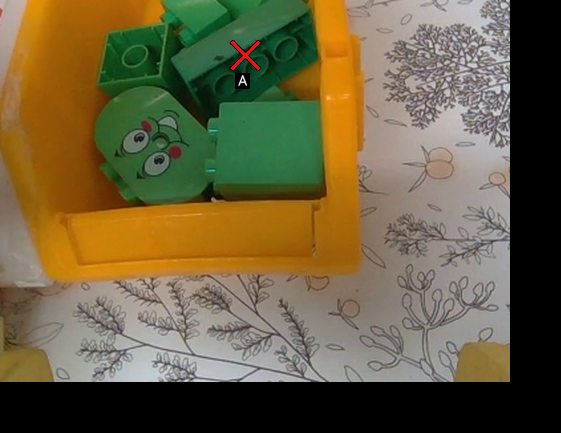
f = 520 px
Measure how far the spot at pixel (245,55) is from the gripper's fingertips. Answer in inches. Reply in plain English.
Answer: The gap between the jaw tips and the spot at pixel (245,55) is about 6.4 in.
